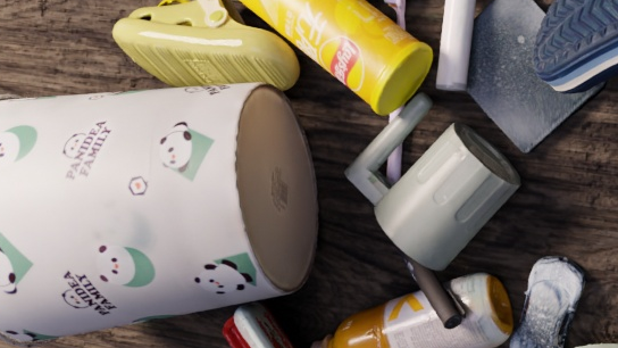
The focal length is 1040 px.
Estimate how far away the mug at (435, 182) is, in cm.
90.0
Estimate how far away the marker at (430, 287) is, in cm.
90.9
